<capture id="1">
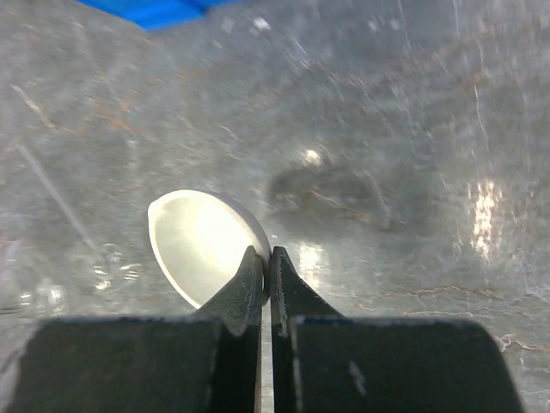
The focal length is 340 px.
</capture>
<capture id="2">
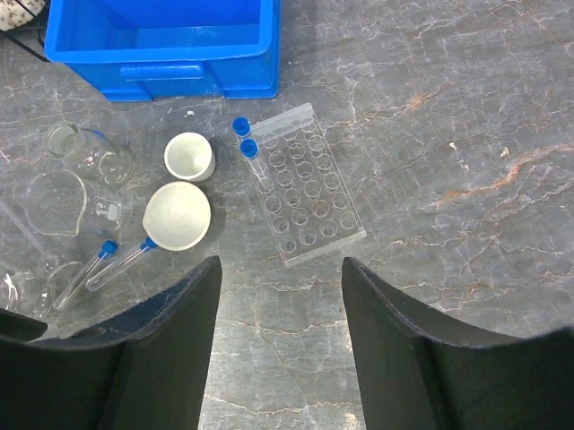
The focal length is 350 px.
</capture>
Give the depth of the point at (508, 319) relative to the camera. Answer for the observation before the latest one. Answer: 16.5 centimeters
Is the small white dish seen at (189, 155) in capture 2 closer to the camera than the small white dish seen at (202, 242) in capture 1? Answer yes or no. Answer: no
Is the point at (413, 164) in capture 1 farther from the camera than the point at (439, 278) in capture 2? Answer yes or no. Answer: no
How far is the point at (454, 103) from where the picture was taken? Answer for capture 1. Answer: 16.0 centimeters
